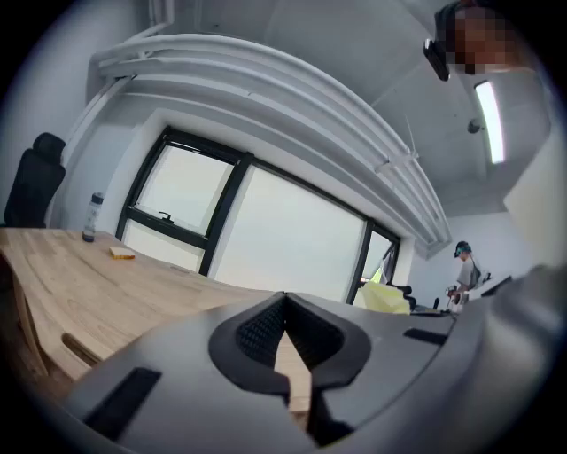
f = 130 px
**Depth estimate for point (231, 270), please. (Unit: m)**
1.153

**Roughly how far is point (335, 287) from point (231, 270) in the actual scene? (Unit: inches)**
47.7

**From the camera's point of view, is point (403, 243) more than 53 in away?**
Yes

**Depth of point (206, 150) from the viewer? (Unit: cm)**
106.1

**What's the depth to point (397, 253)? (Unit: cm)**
185.5

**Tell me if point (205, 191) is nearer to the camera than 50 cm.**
No

